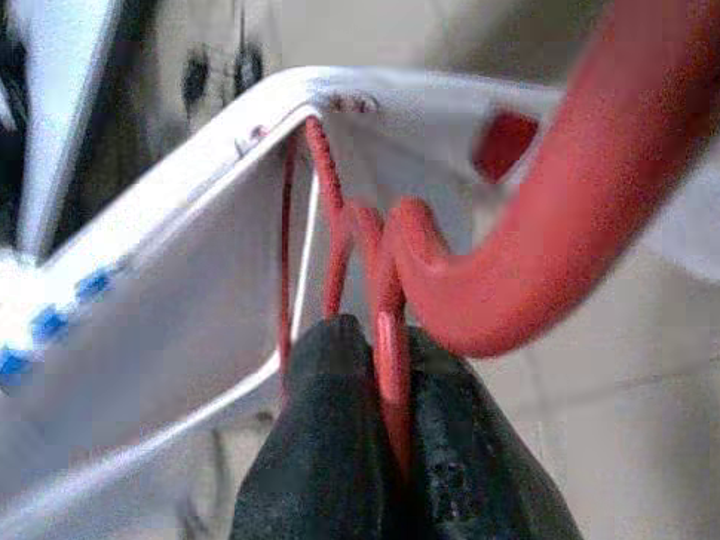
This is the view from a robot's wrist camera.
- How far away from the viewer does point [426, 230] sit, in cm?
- 6.9 cm.
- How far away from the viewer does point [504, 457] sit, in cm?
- 6.3 cm.
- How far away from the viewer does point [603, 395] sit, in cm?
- 83.7 cm.
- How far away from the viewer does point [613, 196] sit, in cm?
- 4.9 cm.
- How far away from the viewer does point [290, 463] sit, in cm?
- 6.0 cm.
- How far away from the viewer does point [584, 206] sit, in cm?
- 5.0 cm.
